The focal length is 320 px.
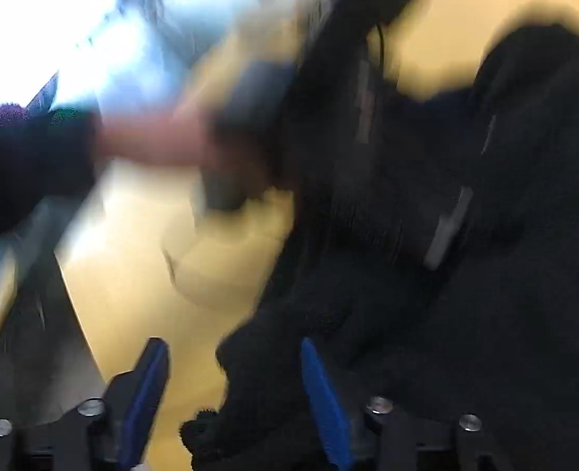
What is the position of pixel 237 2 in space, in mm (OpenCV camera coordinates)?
(-241, -1428, 1570)

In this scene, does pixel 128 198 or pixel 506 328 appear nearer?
pixel 506 328

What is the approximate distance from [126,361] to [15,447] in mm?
278

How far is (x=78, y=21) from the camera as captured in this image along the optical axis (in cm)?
111.3

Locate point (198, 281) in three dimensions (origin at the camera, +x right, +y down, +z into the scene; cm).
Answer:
(-9.2, 4.6, 31.6)

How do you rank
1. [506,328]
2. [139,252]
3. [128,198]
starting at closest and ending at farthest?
[506,328], [139,252], [128,198]

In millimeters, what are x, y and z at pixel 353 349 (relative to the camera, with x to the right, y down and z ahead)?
(36, 60, 164)

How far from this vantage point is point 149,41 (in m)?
1.40

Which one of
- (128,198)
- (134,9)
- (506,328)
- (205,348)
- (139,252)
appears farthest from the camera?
(134,9)

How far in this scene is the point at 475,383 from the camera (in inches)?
5.36

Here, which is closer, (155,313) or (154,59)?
(155,313)

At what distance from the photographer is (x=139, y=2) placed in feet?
4.11

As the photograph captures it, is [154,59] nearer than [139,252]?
No

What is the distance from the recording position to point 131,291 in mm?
366

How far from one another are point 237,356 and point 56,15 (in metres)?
1.84

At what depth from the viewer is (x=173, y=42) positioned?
1477 millimetres

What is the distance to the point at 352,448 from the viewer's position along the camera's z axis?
0.07 metres

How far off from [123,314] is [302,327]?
0.916 feet

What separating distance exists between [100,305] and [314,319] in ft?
1.17

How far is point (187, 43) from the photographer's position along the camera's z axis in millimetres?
1520

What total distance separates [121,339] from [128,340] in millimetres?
16

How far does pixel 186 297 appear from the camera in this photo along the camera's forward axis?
311 mm

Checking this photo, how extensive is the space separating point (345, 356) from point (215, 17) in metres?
1.97
